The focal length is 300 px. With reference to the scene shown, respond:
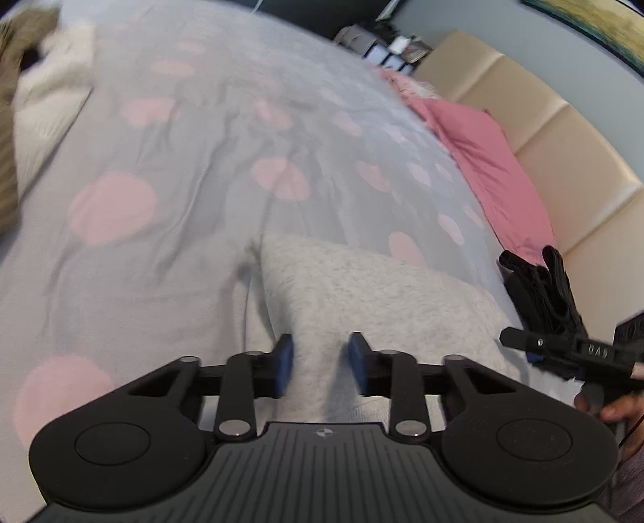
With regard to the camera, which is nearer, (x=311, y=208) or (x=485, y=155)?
(x=311, y=208)

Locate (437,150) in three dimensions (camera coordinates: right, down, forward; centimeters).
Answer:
(33.6, -35.0, 80.8)

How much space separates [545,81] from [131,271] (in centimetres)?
161.7

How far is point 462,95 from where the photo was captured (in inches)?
48.64

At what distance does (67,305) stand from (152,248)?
74mm

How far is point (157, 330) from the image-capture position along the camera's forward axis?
0.530ft

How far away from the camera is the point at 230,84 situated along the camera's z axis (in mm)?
388

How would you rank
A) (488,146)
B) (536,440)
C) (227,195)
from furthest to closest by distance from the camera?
(488,146), (227,195), (536,440)

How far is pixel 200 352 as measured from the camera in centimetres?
17.0

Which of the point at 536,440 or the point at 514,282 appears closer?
the point at 536,440

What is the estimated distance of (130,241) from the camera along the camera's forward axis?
0.179 metres

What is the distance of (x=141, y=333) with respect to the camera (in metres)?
0.154

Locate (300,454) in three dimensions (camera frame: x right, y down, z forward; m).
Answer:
(-0.005, 0.038, 0.053)

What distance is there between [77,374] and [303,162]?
322 millimetres

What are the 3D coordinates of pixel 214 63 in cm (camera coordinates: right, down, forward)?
(-19.3, -35.7, 41.3)

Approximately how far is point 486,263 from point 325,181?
356 millimetres

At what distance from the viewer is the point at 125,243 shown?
0.575 ft

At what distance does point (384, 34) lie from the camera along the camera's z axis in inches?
61.75

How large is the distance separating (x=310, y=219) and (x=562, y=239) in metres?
1.040

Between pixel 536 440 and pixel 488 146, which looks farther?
pixel 488 146

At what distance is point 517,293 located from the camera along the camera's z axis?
48.2 centimetres

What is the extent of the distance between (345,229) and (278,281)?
0.165 meters

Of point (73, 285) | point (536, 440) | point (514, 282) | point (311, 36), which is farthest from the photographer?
point (311, 36)
